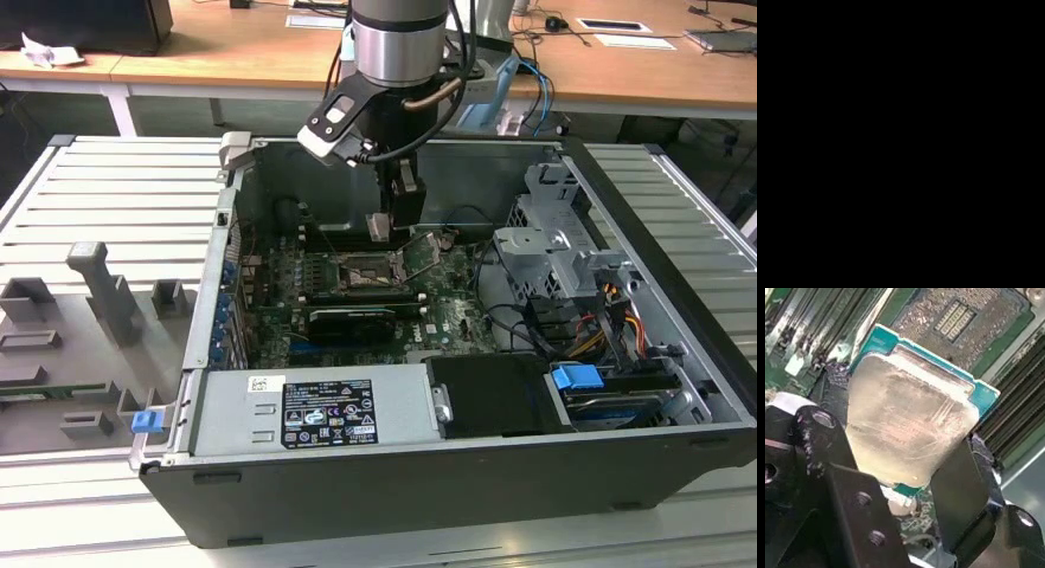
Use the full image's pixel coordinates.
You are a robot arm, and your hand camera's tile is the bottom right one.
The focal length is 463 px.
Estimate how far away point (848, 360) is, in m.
0.25
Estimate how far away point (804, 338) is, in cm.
24.0
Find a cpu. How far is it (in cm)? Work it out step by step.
Location: (908, 419)
Edge pixels: (847, 384), (955, 444)
Apparent size = sqrt((955 - 847)^2 + (444 - 384)^2) = 124 px
Real size: about 4.0 cm
Distance from the camera = focal length * real size / apparent size = 463 * 4.0 / 124 = 14.9 cm
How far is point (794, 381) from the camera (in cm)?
26.0
